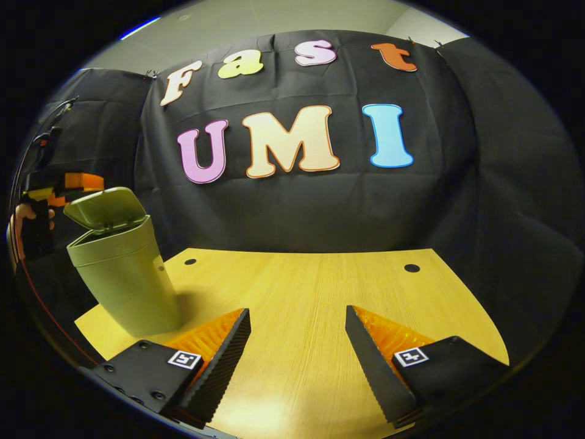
What's the camera depth reading for pixel x=214, y=144, in m? Round it. Around 0.71 metres.
What's the camera depth reading for the wooden table at x=311, y=305, in m? Round it. Around 0.40 metres.
What's the camera depth reading for the pale green desktop bin at x=125, y=277, in m? Round it. Around 0.24 metres.
What's the camera depth reading for pixel x=325, y=300, in m? Round it. Around 0.41 metres.
What's the camera depth reading for pixel x=344, y=171, in m? Round it. Around 0.64 metres.
What's the camera depth reading for pixel x=203, y=152, in m? Round it. Around 0.73 metres.
What distance separates pixel x=205, y=217 from the camera, in m? Round it. Around 0.79 metres.
Distance from camera: which is greater, pixel x=251, y=375 or pixel x=153, y=214? Pixel x=153, y=214.
